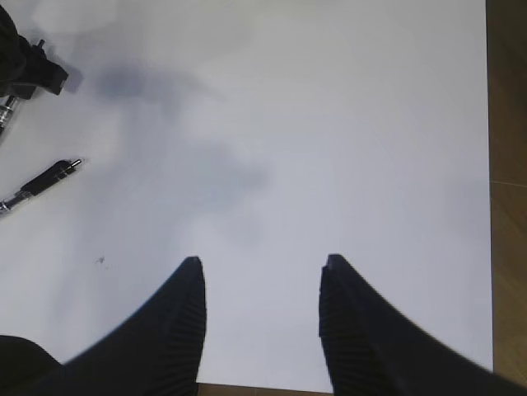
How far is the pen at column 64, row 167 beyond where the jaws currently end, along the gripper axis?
~10.2 inches.
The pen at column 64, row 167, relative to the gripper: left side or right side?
Left.
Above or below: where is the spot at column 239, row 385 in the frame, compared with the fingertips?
Below.
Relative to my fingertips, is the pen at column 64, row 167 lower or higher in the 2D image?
Higher.
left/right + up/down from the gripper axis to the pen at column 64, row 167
Left: 7.1 inches, then down: 2.8 inches.
